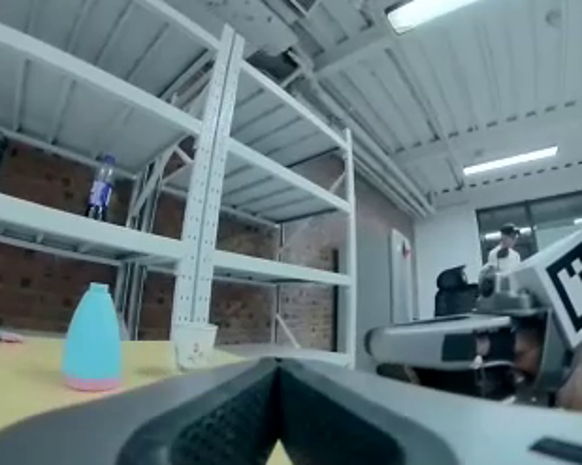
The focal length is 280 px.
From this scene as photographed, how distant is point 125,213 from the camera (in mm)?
1253

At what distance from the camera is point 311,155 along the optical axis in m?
1.85

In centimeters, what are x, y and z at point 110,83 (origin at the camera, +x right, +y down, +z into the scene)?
(-50.8, -41.7, 65.7)

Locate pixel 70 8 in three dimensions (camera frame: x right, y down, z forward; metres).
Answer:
(-0.840, -0.852, 0.730)

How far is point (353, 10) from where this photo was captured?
1.73 m

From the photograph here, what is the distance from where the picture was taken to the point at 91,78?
0.61 meters

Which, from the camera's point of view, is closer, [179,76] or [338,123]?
[179,76]

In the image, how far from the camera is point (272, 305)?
1.87 meters

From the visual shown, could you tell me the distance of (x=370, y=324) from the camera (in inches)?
89.29

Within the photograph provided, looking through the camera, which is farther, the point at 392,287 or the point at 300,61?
the point at 392,287

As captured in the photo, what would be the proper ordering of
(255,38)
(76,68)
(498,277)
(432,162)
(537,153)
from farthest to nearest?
(432,162) → (537,153) → (255,38) → (76,68) → (498,277)

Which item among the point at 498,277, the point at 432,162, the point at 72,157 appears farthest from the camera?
the point at 432,162

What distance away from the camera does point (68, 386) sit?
0.943ft

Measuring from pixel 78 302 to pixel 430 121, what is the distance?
138.63 inches

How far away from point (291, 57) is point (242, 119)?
0.75 m

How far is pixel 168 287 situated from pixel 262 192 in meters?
0.70

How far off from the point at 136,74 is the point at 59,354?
4.107 feet

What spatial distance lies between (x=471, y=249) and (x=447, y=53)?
350.1 cm

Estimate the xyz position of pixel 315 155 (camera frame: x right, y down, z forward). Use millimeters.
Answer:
(165, -517, 1852)

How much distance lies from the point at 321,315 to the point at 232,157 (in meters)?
1.74

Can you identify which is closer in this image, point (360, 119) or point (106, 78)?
point (106, 78)

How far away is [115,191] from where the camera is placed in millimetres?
1227

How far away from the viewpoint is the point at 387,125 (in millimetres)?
3070
